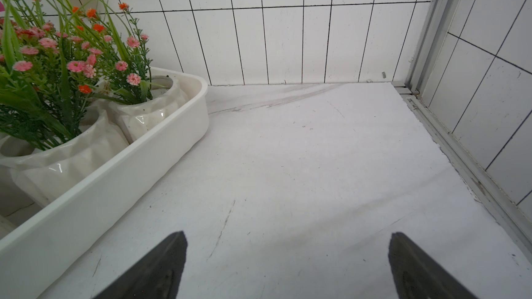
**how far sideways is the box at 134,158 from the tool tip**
Left by 14.5 centimetres.

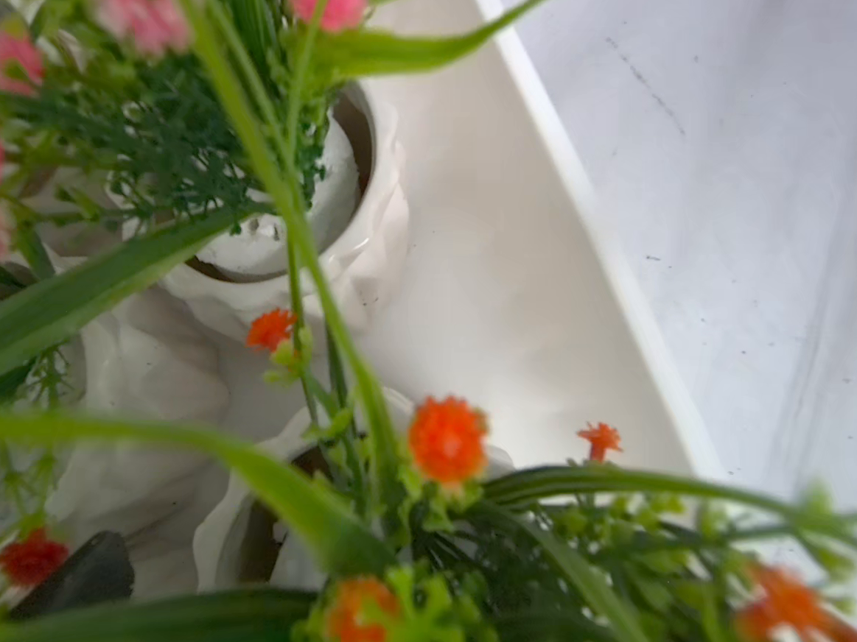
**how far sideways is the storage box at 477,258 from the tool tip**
Right by 5.0 centimetres.

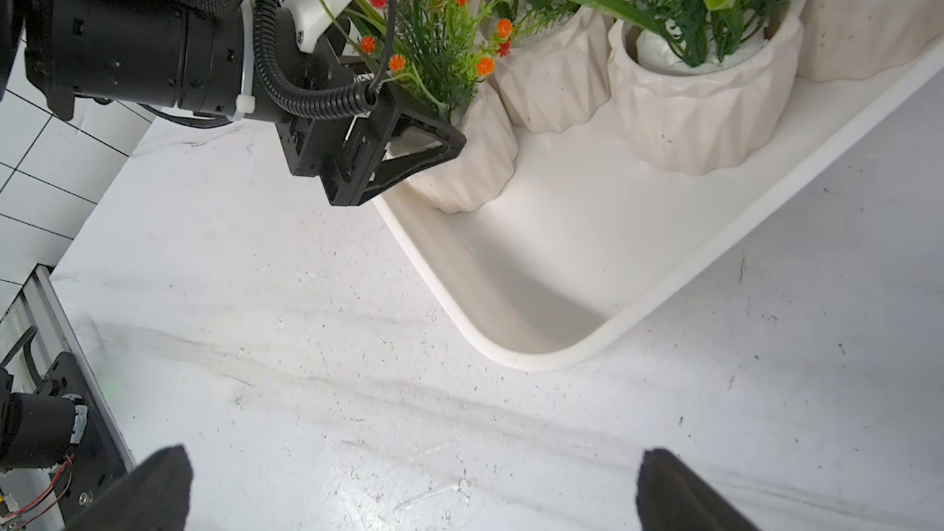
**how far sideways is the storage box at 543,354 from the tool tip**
Right by 6.1 centimetres.

